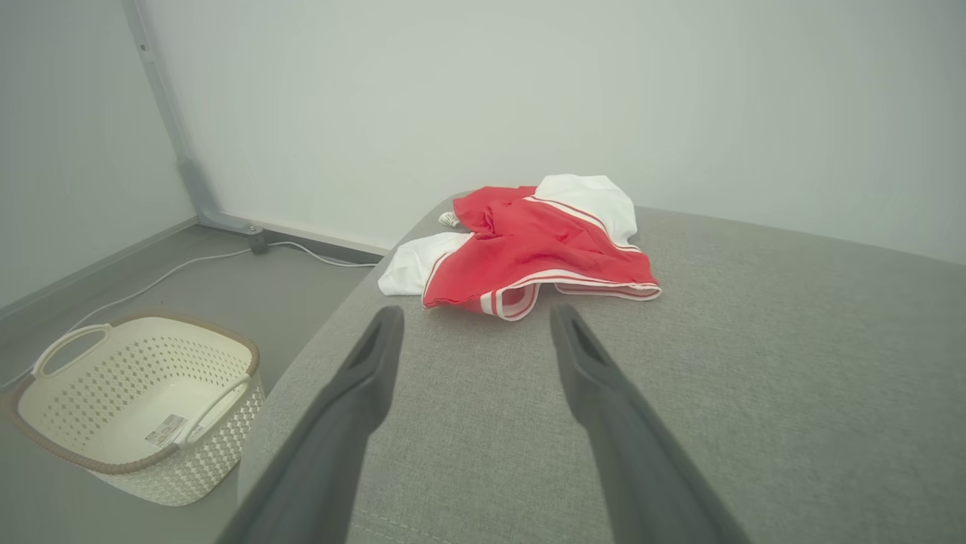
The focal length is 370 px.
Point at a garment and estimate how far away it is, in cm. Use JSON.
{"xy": [511, 261], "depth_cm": 29.4}
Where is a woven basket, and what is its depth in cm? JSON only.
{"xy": [142, 412], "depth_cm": 62.3}
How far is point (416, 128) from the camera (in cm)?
77.5
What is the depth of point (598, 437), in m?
0.073
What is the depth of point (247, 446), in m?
0.259
